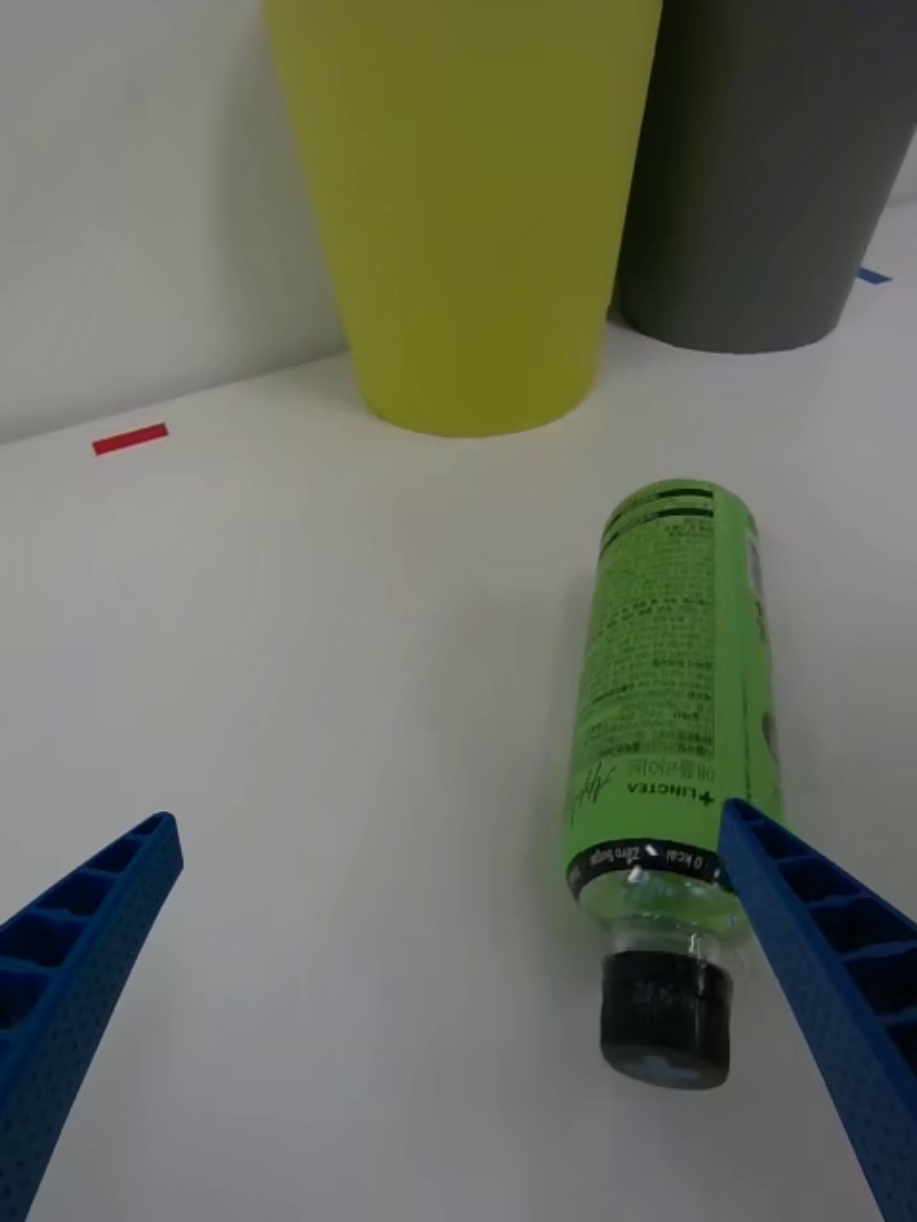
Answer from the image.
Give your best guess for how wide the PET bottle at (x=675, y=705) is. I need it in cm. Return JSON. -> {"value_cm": 6}
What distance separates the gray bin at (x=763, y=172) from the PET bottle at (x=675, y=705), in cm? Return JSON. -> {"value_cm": 37}
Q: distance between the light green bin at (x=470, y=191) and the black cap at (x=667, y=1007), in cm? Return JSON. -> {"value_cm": 34}
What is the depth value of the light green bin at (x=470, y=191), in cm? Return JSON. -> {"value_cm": 35}
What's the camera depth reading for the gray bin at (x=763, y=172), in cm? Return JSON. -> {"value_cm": 43}
